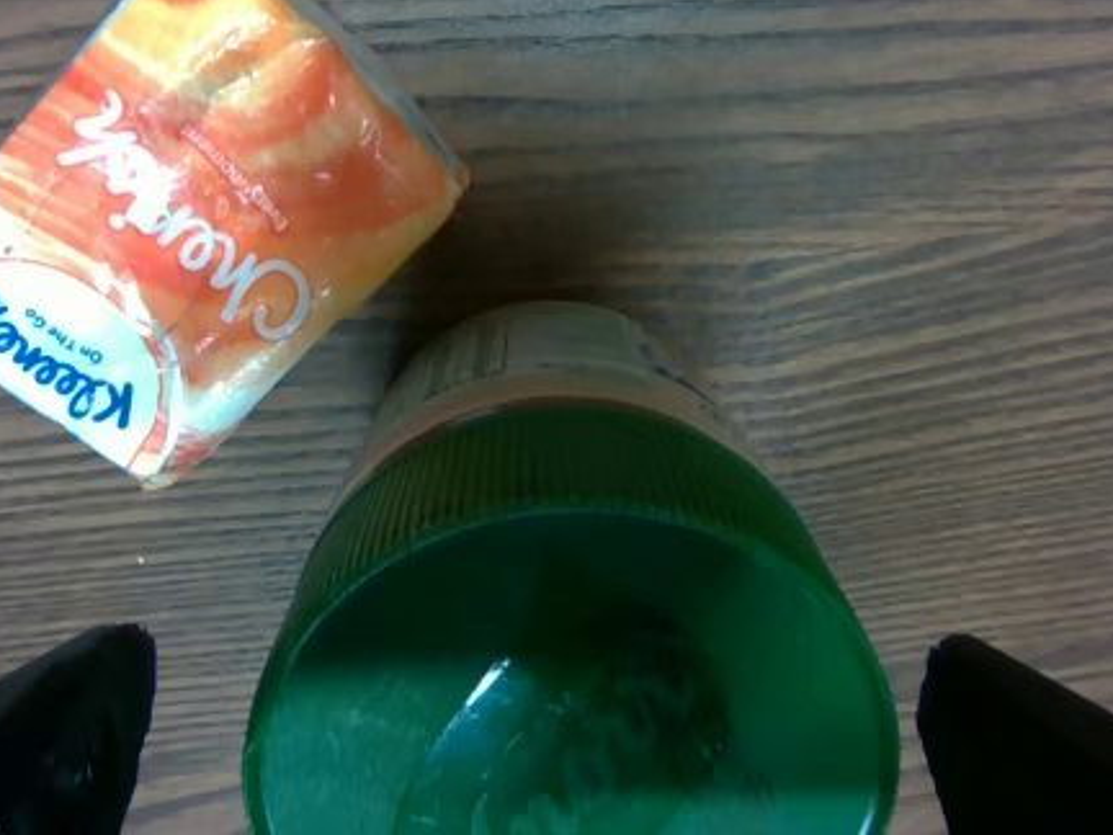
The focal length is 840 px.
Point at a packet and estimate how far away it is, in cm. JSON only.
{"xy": [220, 181], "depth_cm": 12.1}
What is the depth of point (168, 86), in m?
0.117
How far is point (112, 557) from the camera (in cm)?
16.6
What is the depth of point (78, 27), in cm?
13.9
